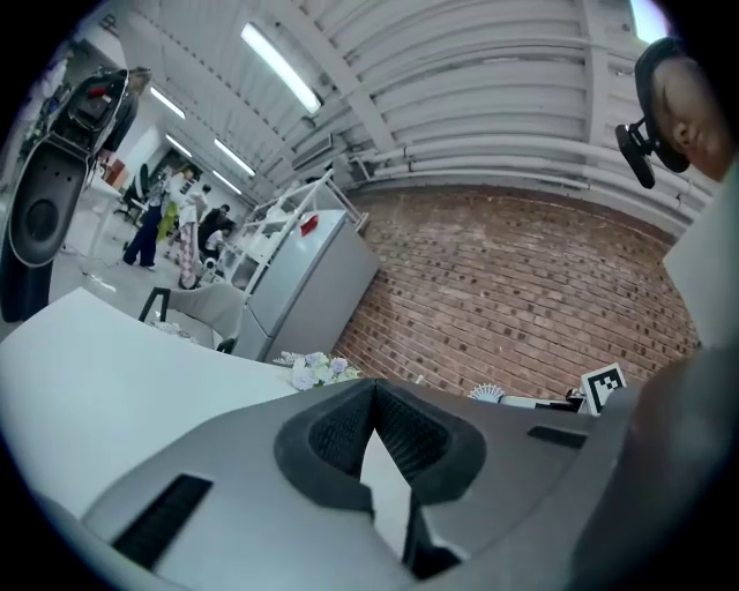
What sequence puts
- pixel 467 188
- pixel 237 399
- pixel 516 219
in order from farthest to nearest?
pixel 467 188, pixel 516 219, pixel 237 399

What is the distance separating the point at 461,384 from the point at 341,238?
1103 mm

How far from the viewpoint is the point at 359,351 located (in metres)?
1.24

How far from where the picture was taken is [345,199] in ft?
5.20

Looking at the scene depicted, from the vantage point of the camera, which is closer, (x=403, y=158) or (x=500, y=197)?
(x=500, y=197)

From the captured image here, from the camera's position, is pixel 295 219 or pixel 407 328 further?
pixel 295 219

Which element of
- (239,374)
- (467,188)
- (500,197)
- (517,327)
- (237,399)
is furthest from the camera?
(467,188)

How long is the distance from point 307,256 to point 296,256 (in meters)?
0.13

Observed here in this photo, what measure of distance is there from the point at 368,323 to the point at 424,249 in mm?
730

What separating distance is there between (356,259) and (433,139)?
63.83 inches

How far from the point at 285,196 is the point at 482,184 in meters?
2.20

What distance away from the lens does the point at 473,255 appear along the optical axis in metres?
1.11

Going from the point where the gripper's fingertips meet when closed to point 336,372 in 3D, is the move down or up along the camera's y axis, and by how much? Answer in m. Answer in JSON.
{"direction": "down", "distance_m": 0.183}

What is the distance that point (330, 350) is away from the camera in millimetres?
1273

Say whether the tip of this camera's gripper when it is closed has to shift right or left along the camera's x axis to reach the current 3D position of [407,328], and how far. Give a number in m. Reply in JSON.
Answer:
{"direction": "right", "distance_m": 0.225}

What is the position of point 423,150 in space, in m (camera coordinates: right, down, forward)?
(0.451, -1.264, 1.265)

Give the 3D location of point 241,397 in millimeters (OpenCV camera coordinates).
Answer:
(-286, 231, 297)

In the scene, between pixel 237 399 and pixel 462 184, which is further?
pixel 462 184

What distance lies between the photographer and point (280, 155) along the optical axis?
2.50 m

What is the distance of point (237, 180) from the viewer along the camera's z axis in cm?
342.1

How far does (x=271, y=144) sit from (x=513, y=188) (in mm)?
3828

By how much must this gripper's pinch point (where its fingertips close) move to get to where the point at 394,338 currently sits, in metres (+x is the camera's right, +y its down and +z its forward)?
(0.142, 0.260, 1.046)

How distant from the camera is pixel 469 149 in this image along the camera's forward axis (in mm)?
1176

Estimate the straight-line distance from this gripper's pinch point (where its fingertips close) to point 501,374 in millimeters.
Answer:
1004

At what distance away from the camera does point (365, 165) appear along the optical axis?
1.84m

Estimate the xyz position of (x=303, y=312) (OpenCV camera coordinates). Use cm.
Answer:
(-41.1, 11.6, 99.5)

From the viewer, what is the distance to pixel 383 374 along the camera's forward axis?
1079 millimetres
